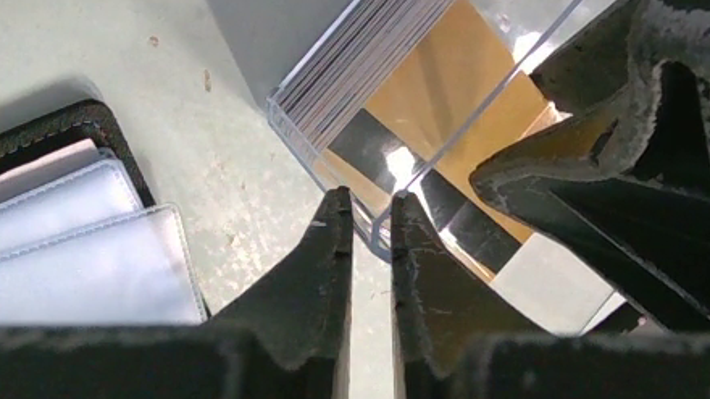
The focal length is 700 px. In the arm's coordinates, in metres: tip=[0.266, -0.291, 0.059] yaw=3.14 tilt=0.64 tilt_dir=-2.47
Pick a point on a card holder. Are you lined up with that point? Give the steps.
Card holder: at (15, 233)
Where the gripper would land if it went straight down: (332, 164)
Error right in the picture ≈ -0.070 m
Error up in the picture ≈ -0.009 m
Picture right, in the arm's axes = (cos(yaw), sin(yaw)) = (cos(3.14), sin(3.14)) = (-1.000, 0.002)
Picture up, in the arm's axes = (-sin(yaw), cos(yaw)) = (-0.002, -1.000)
Move = error right * picture right + error up * picture up = -0.070 * (-1.000, 0.002) + (-0.009) * (-0.002, -1.000) = (0.070, 0.009) m
New position = tip + move = (0.266, -0.291) + (0.070, 0.009) = (0.336, -0.282) m
Length of the move = sqrt(0.070^2 + 0.009^2) = 0.071 m
Lined up (within 0.02 m)? 0.071 >= 0.02, so no
